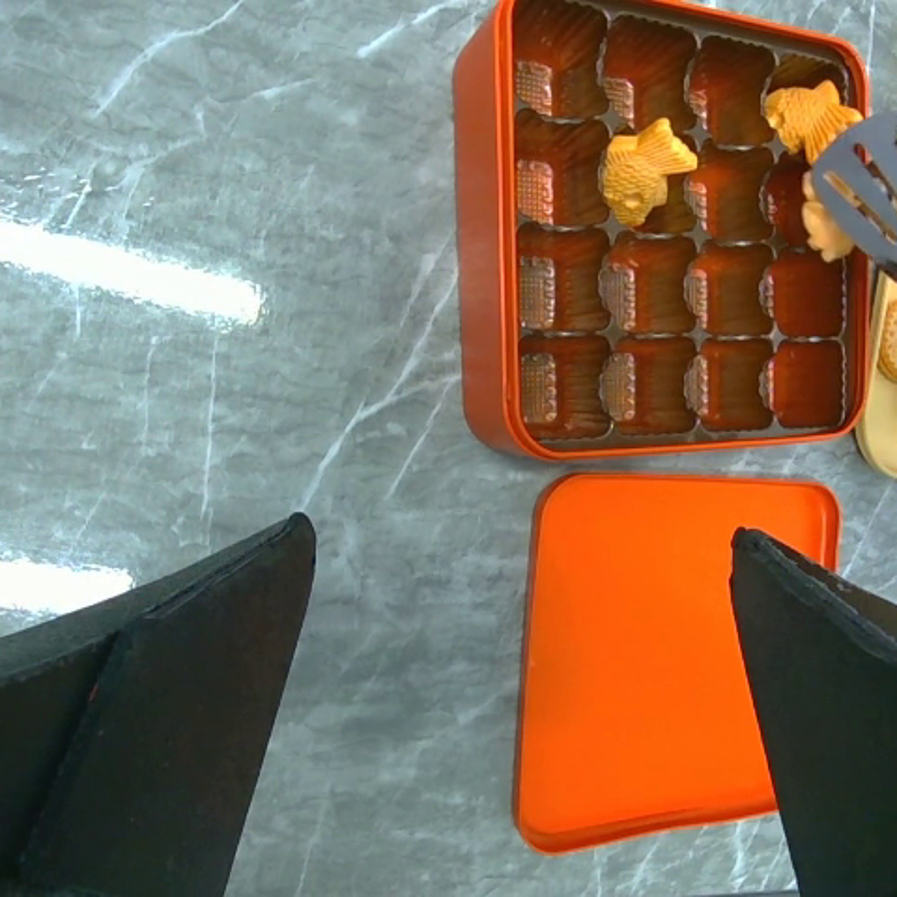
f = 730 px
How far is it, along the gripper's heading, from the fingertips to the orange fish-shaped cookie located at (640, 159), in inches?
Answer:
roughly 8.2 in
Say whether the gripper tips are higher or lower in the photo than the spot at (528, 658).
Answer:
higher
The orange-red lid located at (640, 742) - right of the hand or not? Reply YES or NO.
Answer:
YES
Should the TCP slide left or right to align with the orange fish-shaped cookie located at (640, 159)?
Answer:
right
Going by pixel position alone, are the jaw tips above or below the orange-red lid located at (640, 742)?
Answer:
above
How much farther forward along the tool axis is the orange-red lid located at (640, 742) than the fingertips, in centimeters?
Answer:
roughly 4.4 cm
